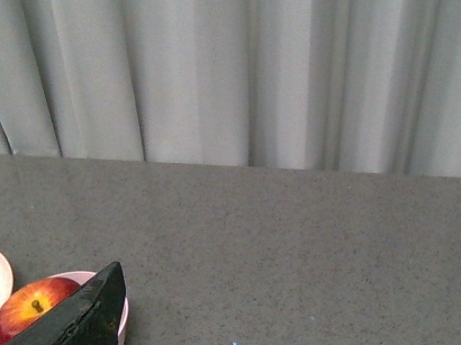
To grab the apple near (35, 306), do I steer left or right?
Left.
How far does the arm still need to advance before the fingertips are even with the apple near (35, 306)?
Roughly 7.3 inches.
